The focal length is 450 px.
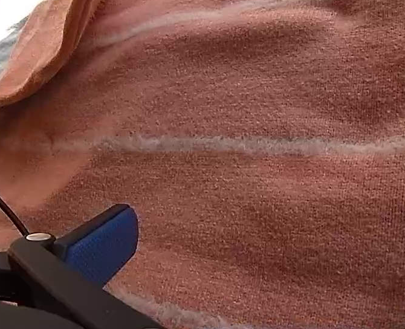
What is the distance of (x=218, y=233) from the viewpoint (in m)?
0.21

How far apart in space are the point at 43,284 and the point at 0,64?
1.649ft

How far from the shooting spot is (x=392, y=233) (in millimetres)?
162

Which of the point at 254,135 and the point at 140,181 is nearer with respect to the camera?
the point at 254,135

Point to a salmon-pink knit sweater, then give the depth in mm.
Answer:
(331, 66), 204 mm

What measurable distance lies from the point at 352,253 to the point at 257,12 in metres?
0.15

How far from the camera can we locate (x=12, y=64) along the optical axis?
445 mm

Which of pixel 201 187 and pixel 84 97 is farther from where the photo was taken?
pixel 84 97

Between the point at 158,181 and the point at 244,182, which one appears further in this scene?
the point at 158,181

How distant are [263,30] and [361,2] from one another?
5.5 cm

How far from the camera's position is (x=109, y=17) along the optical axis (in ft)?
1.18

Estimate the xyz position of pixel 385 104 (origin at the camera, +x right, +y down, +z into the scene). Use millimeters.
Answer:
(79, -25, 183)

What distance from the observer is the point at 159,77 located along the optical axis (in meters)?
0.28

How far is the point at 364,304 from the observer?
6.32 inches

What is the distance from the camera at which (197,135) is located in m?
0.24

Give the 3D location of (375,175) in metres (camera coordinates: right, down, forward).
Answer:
(0.069, 0.005, 0.174)

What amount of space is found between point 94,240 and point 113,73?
21.2cm

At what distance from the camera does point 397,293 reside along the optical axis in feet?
0.51
